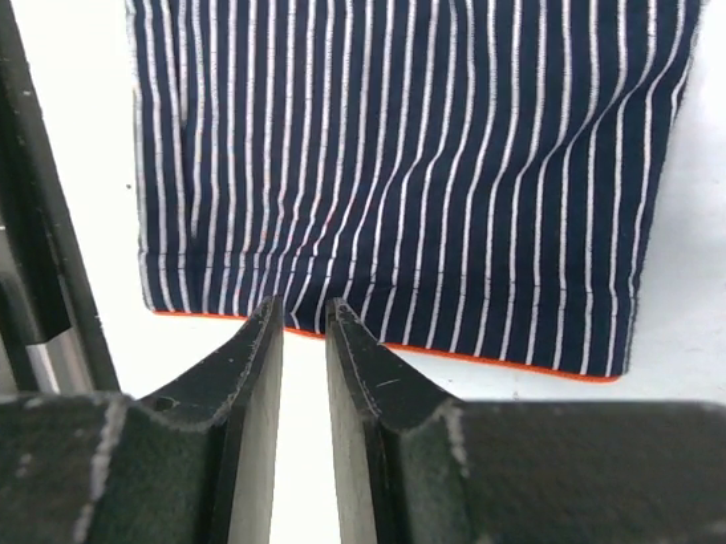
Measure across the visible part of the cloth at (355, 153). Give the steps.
Real span ≈ 16.3 cm
Opposite edges: (137, 153), (664, 153)
Span in the image = 664 − 137 = 527 px
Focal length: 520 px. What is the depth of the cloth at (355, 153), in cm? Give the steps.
Distance = focal length × real span / span in the image = 520 × 16.3 / 527 = 16.1 cm
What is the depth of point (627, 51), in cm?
13.4
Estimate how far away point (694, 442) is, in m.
0.032
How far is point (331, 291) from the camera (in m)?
0.171
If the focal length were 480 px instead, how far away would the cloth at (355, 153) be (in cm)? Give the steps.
Distance = focal length × real span / span in the image = 480 × 16.3 / 527 = 14.8 cm
